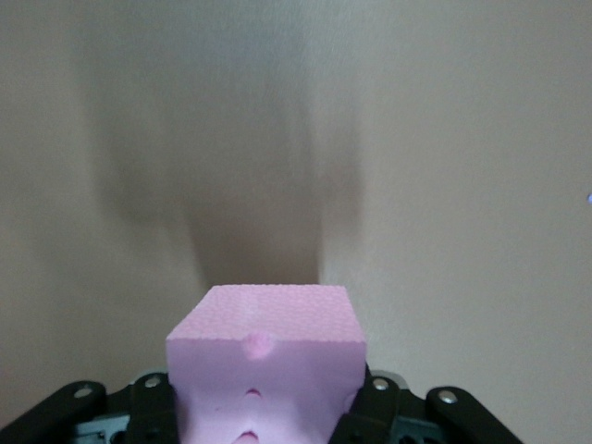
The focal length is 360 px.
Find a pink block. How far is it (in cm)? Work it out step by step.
Position in the image: (265, 360)
Edge pixels: (168, 364), (364, 364)
Size in pixels = 364 - 168 = 196 px
Physical size ~ 5.7 cm
Depth = focal length * physical size / size in pixels = 360 * 5.7 / 196 = 10.5 cm
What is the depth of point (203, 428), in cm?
10.5
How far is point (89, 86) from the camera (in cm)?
18.5
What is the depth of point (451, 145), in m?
0.196
